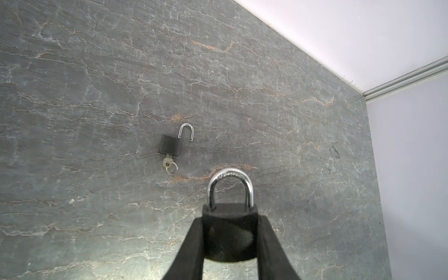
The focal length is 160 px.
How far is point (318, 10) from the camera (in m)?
0.451
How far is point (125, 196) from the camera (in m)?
0.225
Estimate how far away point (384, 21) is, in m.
0.448
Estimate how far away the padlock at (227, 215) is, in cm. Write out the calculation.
Actual size: about 3.1 cm
Opposite edges: (202, 215), (258, 215)
Size in the image = 258 - 202 = 56 px
Depth = focal length * actual size / size in the image = 160 * 3.1 / 56 = 8.9 cm
